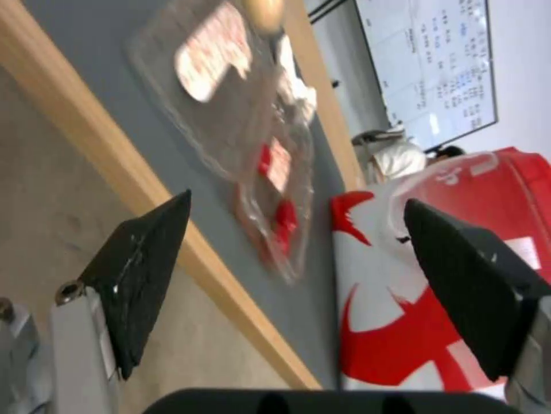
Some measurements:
Query: Determine the distance from the tray at (230, 115) to the surface at (402, 359). Measure in mm. Tell me briefly.
Result: About 281 mm.
Query: Which is closer to where the photo was taken from, the surface at (147, 163) or the tray at (230, 115)? Answer in a sentence.
Result: The closer one is the surface at (147, 163).
Query: Could you estimate how far the surface at (548, 47) is from the camera (mm)? Tell me briefly.
Result: Looks like 2351 mm.
Query: Camera-to-surface at (402, 359) range (mm)? Tell me briefly.
Result: Estimated at 320 mm.
Query: Tell me: the surface at (342, 180) or the surface at (78, 364), which is nearer the camera? Answer in a sentence.
Result: The closer one is the surface at (78, 364).
